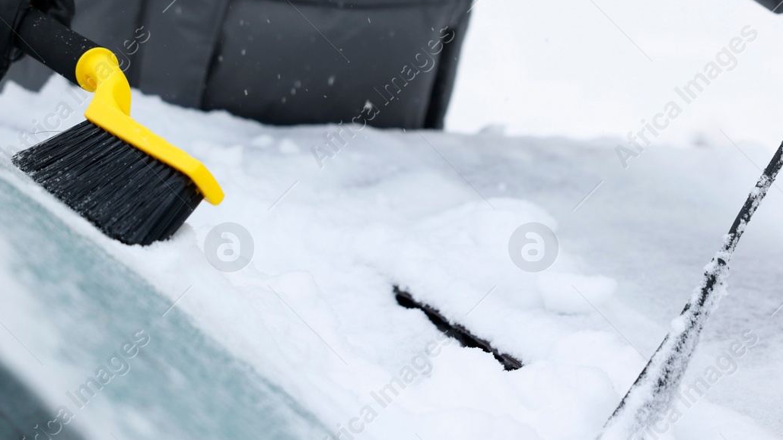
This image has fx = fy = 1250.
Give your best guess for how wide the black brush bristles is. Tell me briefly. Answer: Around 0.05 meters, I'd say.
longest dimension the black brush bristles
Answer in a sentence. Answer: I'd put the black brush bristles at 0.10 meters.
Work out how far the black brush bristles is from the camera's viewpoint. Answer in a sentence. Answer: The black brush bristles sit about 0.72 meters away.
From this vantage point, how far off is the snow brush at pixel (107, 146)? Tell me briefly. Answer: Estimated at 0.76 meters.
How far back from the lens is the yellow brush handle at pixel (105, 90)? Tell me briefly. Answer: Roughly 0.78 meters from the viewpoint.
